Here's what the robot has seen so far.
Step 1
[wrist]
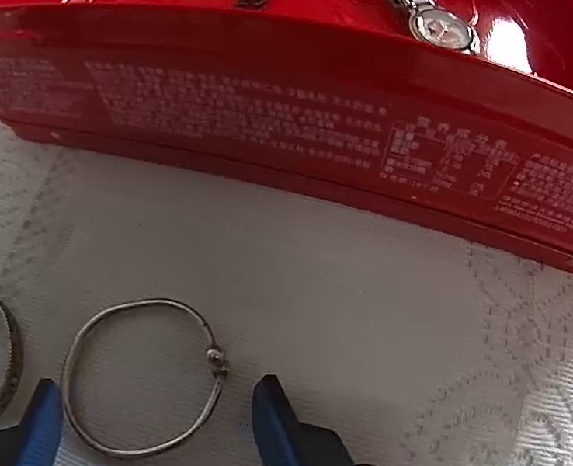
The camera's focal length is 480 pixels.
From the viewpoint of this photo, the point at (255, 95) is 11.4 cm away.
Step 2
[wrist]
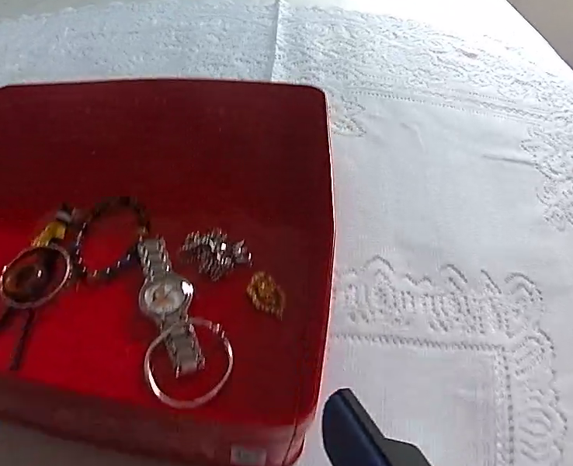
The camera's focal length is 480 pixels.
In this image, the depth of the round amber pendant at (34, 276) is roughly 25.8 cm.
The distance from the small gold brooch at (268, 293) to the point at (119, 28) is 43.8 cm.
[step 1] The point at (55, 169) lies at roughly 15.5 cm from the camera.
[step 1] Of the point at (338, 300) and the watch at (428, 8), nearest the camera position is the point at (338, 300).
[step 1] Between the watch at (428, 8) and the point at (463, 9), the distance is 3.1 cm.
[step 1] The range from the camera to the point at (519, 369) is 12.7 cm.
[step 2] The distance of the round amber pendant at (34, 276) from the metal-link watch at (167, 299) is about 8.7 cm.
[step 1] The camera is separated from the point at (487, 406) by 12.2 cm.
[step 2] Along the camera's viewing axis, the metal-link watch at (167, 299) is 25.3 cm out.
